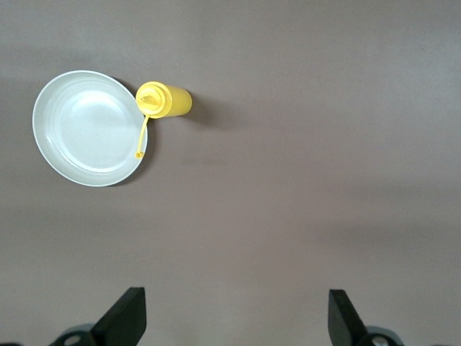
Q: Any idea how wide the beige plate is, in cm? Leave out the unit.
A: 18.1
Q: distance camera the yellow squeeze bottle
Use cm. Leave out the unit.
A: 40.1
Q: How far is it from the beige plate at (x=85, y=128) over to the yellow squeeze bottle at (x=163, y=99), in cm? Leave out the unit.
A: 24.3
